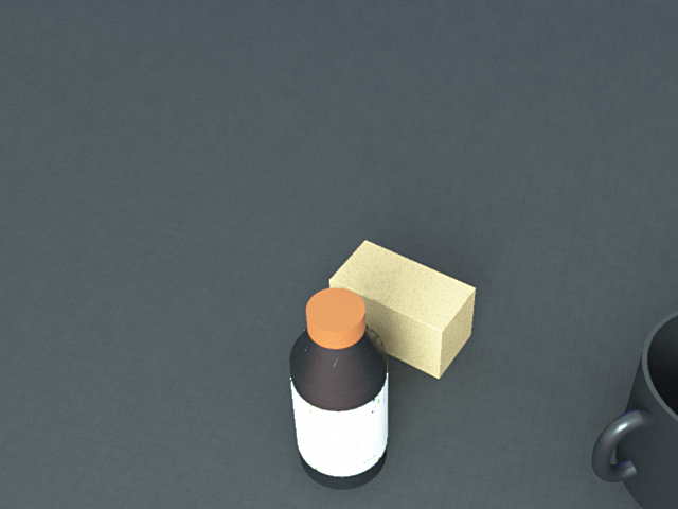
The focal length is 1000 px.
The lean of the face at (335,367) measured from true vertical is 27 deg.
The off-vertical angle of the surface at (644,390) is 1 deg.
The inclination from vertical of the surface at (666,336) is 0 deg.
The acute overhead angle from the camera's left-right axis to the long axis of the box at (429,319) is 34 deg.
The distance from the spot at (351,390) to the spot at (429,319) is 10.8 centimetres.
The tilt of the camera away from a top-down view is 44 deg.
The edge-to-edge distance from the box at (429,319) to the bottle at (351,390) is 5.1 centimetres.
